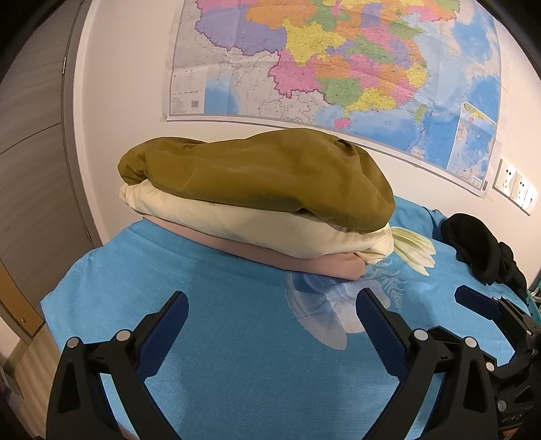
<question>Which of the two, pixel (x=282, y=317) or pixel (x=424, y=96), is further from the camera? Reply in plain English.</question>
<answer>Pixel (x=424, y=96) is deeper.</answer>
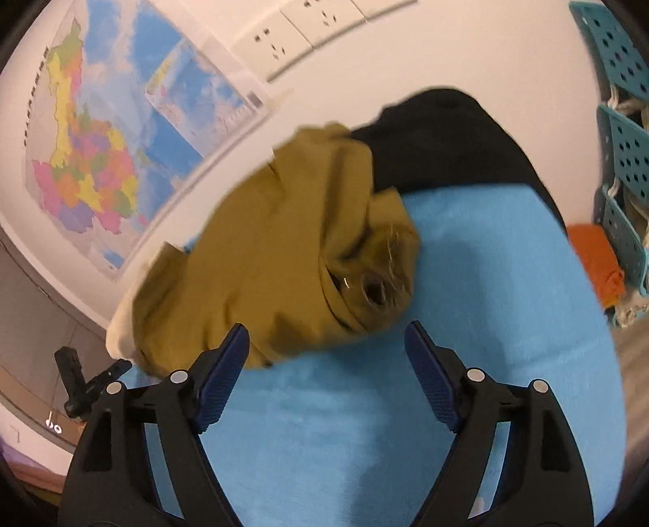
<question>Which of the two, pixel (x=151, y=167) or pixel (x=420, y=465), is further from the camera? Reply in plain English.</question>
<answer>Pixel (x=151, y=167) is deeper.</answer>
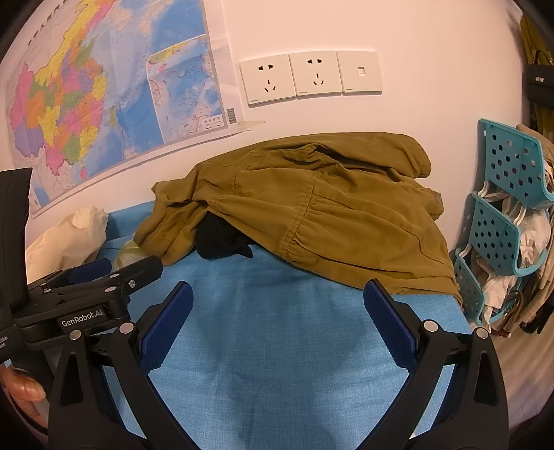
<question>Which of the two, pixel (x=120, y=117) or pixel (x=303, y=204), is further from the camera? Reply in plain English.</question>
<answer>Pixel (x=120, y=117) is deeper.</answer>
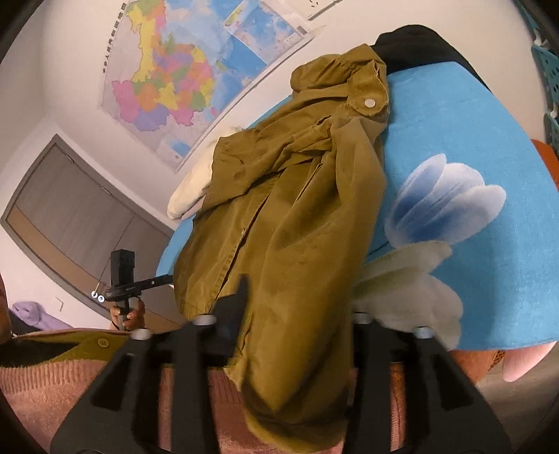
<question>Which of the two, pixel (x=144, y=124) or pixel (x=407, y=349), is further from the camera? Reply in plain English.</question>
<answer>Pixel (x=144, y=124) is deeper.</answer>
